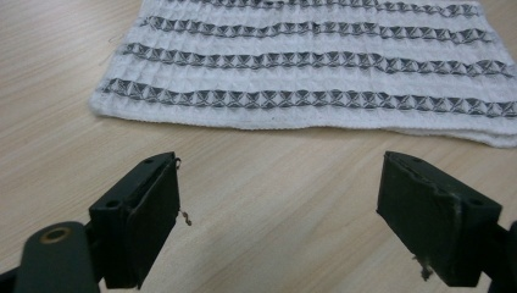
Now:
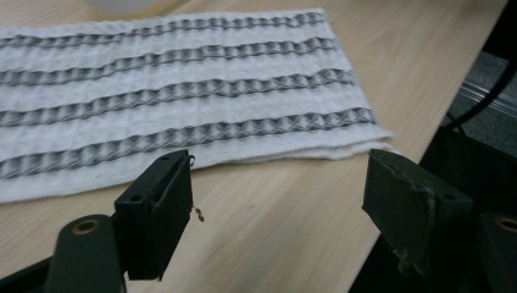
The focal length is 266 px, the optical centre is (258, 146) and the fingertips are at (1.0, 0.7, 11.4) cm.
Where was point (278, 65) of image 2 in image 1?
[434, 50]
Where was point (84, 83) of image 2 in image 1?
[251, 39]
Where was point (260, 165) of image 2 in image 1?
[417, 138]
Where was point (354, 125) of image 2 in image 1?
out of view
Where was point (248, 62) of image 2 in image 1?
[403, 44]
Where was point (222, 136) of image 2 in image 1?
[384, 104]
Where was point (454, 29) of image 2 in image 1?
out of view
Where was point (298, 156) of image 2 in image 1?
[459, 136]
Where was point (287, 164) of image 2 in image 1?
[444, 141]
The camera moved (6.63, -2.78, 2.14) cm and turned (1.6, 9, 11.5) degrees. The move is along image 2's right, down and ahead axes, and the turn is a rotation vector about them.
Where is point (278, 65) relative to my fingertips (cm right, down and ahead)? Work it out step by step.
Match in image 1: (434, 50)
Lens distortion: small
Corrected for the turn = (434, 50) rotated by (-1.6, -9, -11.5) degrees = (359, 39)
Parallax in x = 359 − 278 = 81 px
Pixels from centre = 359 − 258 = 101 px
Depth = (focal length × move right − pixels from centre × move ahead) / parallax = (266 × 6.63 − 101 × 2.14) / 81 = (1763.58 − 216.14) / 81 = 1547.44 / 81 = 19.1 cm
Right of the camera = (x − centre x) × depth / focal length = (278 − 258) × 19.1 / 266 = 1.4 cm
Down from the camera = (y − centre y) × depth / focal length = (65 − 146) × 19.1 / 266 = -5.8 cm
From the fingertips = (right, down, depth) − fingertips = (1.4, -5.8, 19.1) − (1.0, 0.7, 11.4) = (0.4, -6.5, 7.7) cm
Between the fingers? no
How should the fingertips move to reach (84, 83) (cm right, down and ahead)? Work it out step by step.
Match in image 1: (251, 39)
Lens distortion: small
Corrected for the turn = (251, 39) rotated by (-1.6, -9, -11.5) degrees = (188, 53)
Parallax in x = 188 − 84 = 104 px
Pixels from centre = 188 − 258 = -70 px
Depth = (focal length × move right − pixels from centre × move ahead) / parallax = (266 × 6.63 − (-70) × 2.14) / 104 = (1763.58 − (-149.8)) / 104 = 1913.38 / 104 = 18.4 cm
Right of the camera ≈ -12.2 cm
Down from the camera ≈ -4.4 cm
From the fingertips = (right, down, depth) − fingertips = (-12.2, -4.4, 18.4) − (1.0, 0.7, 11.4) = (-13.2, -5.1, 7.0) cm
Between the fingers? no
